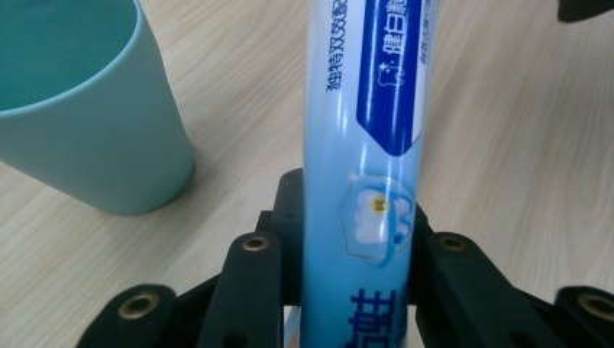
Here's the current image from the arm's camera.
What's the length of the vector from the teal cup near (80,115) to the point at (332,332)? In inches, please.
Answer: roughly 4.4 inches
Identify the one closer to the camera: the teal cup near (80,115) or the point at (171,222).
Answer: the teal cup near (80,115)
What is the distance between the camera and the point at (90,239)? In inches, please.
Answer: roughly 7.2 inches
Tell me the distance from the viewpoint to the point at (6,190). In inches, please.
Answer: roughly 7.8 inches
How far does the camera sit from the point at (594,109)? In inches, please.
Answer: roughly 9.6 inches
